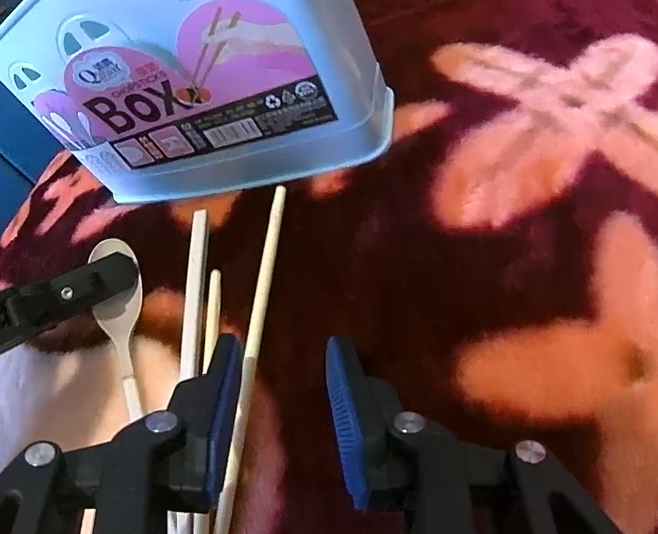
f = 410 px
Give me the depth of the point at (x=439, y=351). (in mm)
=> 120
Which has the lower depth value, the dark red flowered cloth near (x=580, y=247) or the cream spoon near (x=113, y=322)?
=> dark red flowered cloth
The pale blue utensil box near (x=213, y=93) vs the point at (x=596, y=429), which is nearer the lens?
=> point at (x=596, y=429)
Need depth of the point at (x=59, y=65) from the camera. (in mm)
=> 141
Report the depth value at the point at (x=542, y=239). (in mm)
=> 125
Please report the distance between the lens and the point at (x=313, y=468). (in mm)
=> 115
